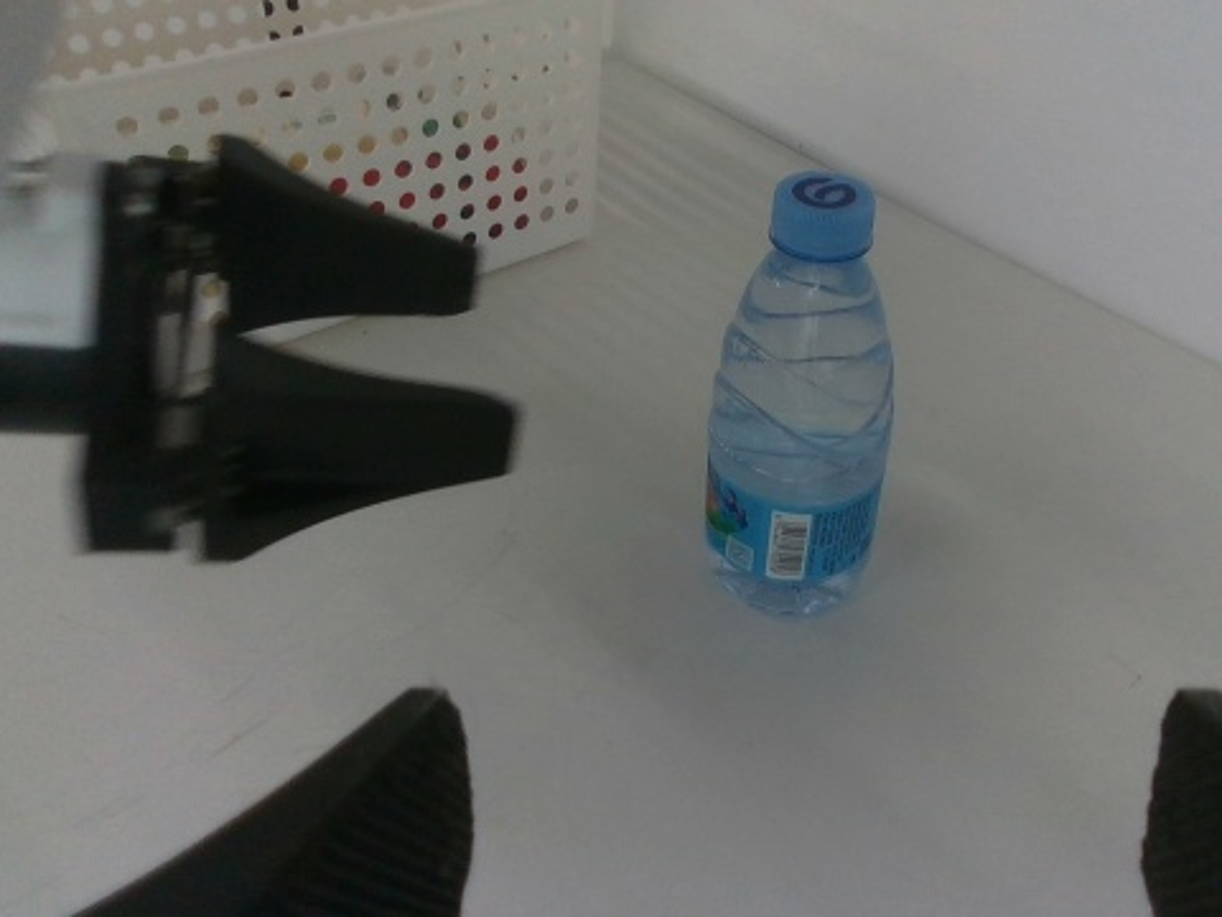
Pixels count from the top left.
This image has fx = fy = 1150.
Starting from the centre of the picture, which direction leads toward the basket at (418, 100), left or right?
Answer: Left.
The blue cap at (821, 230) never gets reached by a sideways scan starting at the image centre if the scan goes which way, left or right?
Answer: Left.
